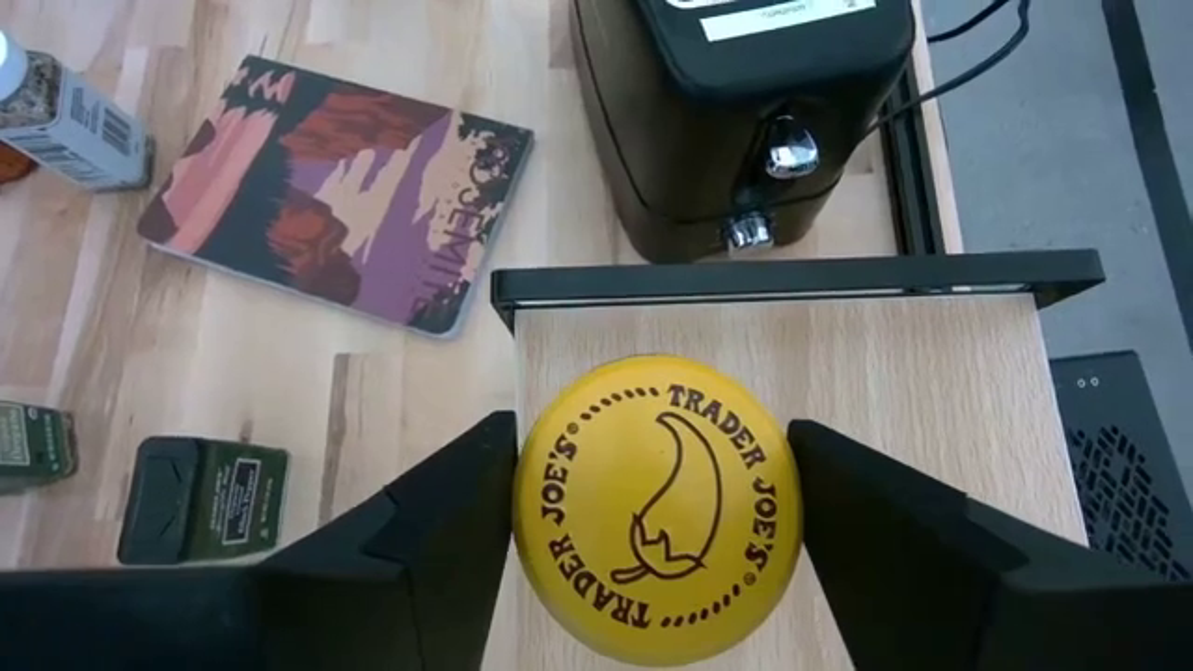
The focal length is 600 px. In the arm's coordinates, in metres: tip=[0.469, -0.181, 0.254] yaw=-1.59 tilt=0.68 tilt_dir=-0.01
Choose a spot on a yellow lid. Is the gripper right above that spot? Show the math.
Yellow lid: pixel (657, 483)
Going straight down, the gripper lands at: (658, 442)
Offset right in the image: about -0.002 m
Offset up in the image: about -0.008 m
Image right, in the arm's axes = (cos(yaw), sin(yaw)) = (cos(-1.59), sin(-1.59)) = (-0.019, -1.000)
Image up, in the arm's axes = (-sin(yaw), cos(yaw)) = (1.000, -0.019)
Move = offset right * image right + offset up * image up = -0.002 * (-0.019, -1.000) + (-0.008) * (1.000, -0.019) = (-0.008, 0.002) m
Target = tip + move = (0.469, -0.181) + (-0.008, 0.002) = (0.461, -0.179) m
Length of the move = sqrt((-0.008)^2 + 0.002^2) = 0.008 m
Lined up (within 0.02 m)? 0.008 < 0.02, so yes
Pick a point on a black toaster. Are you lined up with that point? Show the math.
Black toaster: pixel (735, 86)
Going straight down, the gripper lands at: (658, 442)
Offset right in the image: about 0.043 m
Offset up in the image: about 0.156 m
Image right, in the arm's axes = (cos(yaw), sin(yaw)) = (cos(-1.59), sin(-1.59)) = (-0.019, -1.000)
Image up, in the arm's axes = (-sin(yaw), cos(yaw)) = (1.000, -0.019)
Move = offset right * image right + offset up * image up = 0.043 * (-0.019, -1.000) + 0.156 * (1.000, -0.019) = (0.155, -0.046) m
Target = tip + move = (0.469, -0.181) + (0.155, -0.046) = (0.624, -0.227) m
Length of the move = sqrt(0.155^2 + (-0.046)^2) = 0.162 m
Lined up (within 0.02 m)? 0.162 >= 0.02, so no
